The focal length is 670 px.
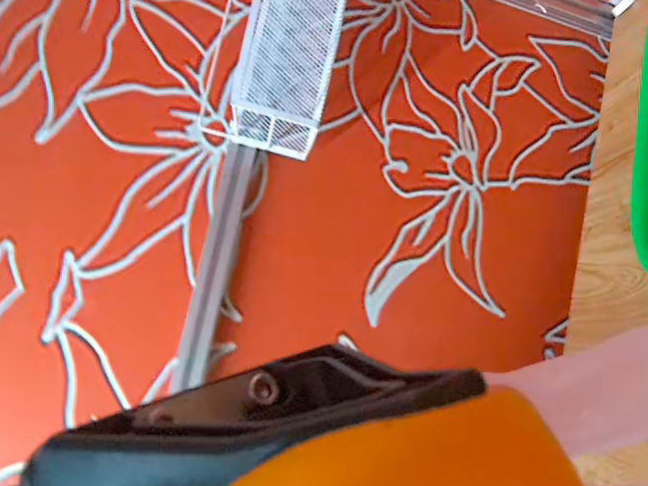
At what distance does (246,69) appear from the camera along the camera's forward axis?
685 millimetres

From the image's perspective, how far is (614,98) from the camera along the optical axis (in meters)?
0.774

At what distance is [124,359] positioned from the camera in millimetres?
779

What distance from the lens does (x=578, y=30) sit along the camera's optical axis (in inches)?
34.20

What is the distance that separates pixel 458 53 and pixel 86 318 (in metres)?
0.526

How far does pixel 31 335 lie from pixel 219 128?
0.928 feet

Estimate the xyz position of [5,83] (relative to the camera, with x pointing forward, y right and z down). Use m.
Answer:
(0.798, -0.327, -0.161)

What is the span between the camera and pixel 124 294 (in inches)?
30.96

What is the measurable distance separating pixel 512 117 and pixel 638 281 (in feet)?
0.974

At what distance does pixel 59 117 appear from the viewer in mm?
800

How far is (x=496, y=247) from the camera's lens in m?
0.829

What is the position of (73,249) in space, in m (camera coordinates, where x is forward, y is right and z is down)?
(0.786, -0.255, 0.006)

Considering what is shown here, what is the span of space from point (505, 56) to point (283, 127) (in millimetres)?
331

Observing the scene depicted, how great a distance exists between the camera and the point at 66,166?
2.610 feet

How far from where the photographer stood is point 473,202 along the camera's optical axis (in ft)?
2.732

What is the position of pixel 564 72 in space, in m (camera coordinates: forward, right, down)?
(0.863, 0.330, -0.219)

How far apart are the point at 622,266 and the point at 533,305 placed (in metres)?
0.165

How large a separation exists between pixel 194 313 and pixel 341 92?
11.77 inches
